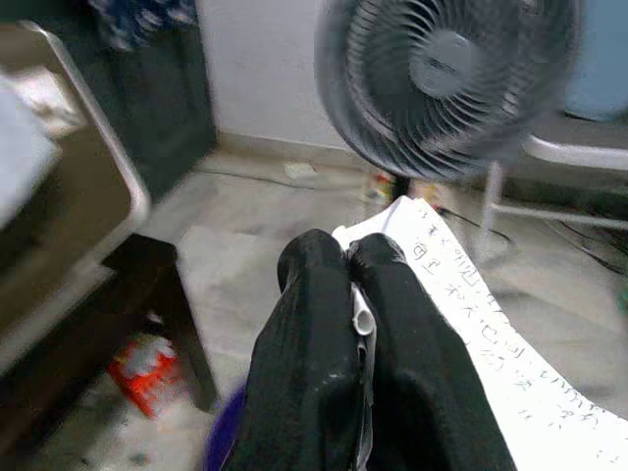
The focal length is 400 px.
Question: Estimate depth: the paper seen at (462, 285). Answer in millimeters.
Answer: 112

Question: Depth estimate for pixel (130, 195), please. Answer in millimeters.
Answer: 451

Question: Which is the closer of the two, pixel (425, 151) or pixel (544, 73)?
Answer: pixel (544, 73)

